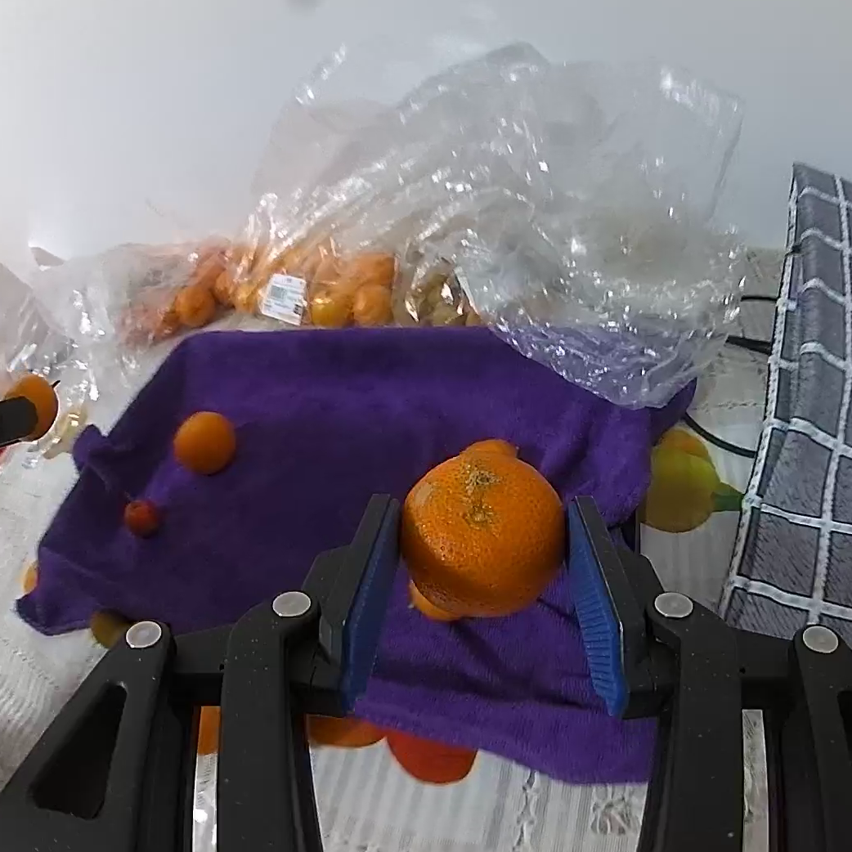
### camera to the larger rough-skinned orange at (483, 519) distance pls
(Unit: m) Tell me briefly.
The camera is 0.108 m from the larger rough-skinned orange at (483, 519).

### Please work out how wide the larger rough-skinned orange at (483, 519) is. (Unit: m) Tell me briefly.
It measures about 0.037 m.

